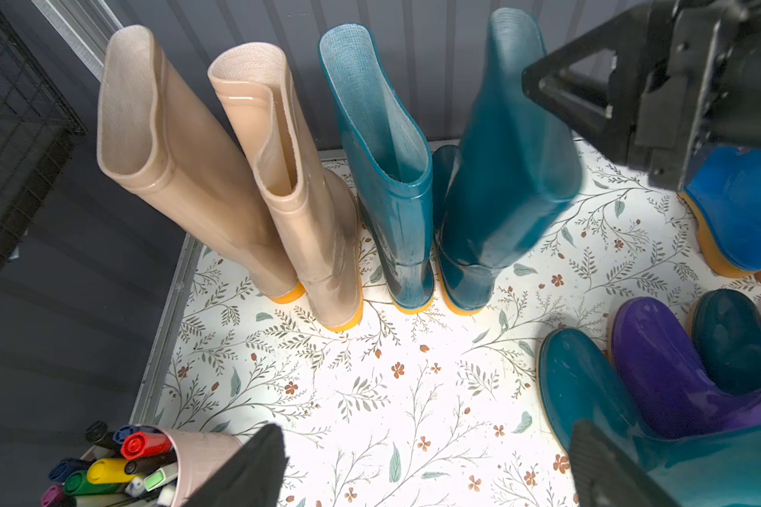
* **the tall beige rubber boot located at x=170, y=154 fingertip range:** 24.4 cm
* **the teal boot located at x=537, y=184 alignment move from the tool axis:** Right by 6.9 cm, then up by 2.5 cm
* **the purple boot located at x=685, y=406 lateral displacement from the jaws:** Right by 23.9 cm
* **remaining stroke from fingertips to the teal boot located at x=537, y=184:** 13.9 cm
